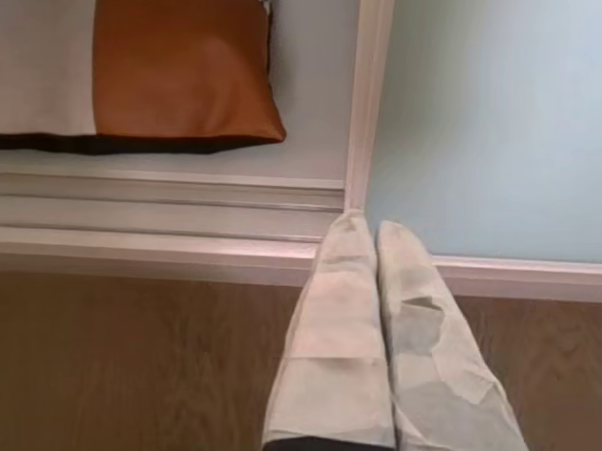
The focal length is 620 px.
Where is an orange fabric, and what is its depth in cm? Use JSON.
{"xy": [180, 22], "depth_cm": 68.4}
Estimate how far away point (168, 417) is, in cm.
72.7
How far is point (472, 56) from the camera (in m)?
0.419
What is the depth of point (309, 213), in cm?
75.0
